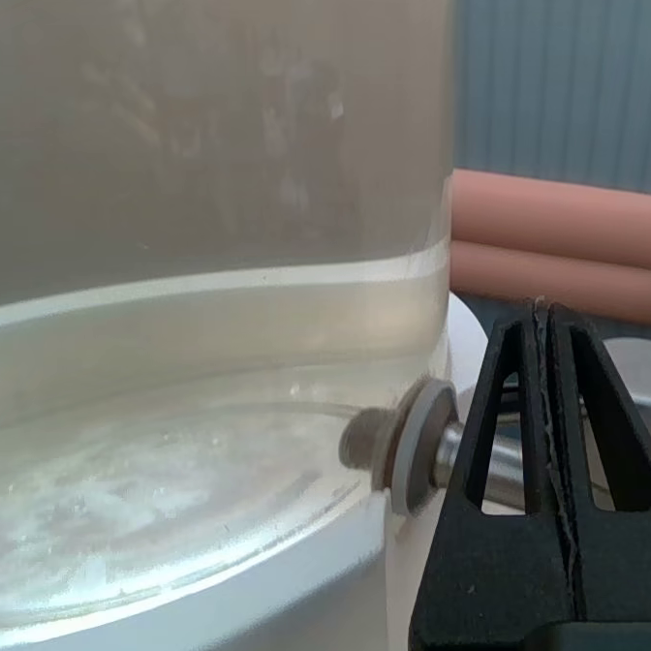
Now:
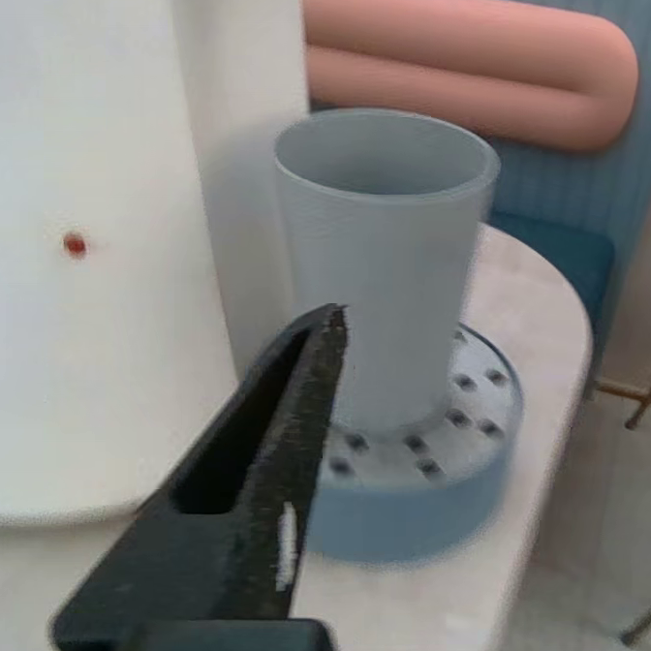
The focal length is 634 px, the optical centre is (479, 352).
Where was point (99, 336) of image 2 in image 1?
out of view
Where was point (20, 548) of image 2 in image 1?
out of view
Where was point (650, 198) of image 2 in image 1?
out of view
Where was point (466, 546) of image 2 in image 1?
out of view
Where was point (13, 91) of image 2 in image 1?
out of view
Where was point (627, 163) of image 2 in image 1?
out of view
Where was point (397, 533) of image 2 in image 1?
out of view
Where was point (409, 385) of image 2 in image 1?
out of view
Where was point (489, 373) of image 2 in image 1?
out of view
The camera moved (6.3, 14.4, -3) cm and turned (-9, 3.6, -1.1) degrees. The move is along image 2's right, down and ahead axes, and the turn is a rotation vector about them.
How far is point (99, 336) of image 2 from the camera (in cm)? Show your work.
Same point in image 1: out of view, so can't triangulate
Estimated depth ≈ 21.9 cm
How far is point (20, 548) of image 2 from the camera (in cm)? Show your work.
Same point in image 1: out of view, so can't triangulate
Estimated depth ≈ 26.8 cm
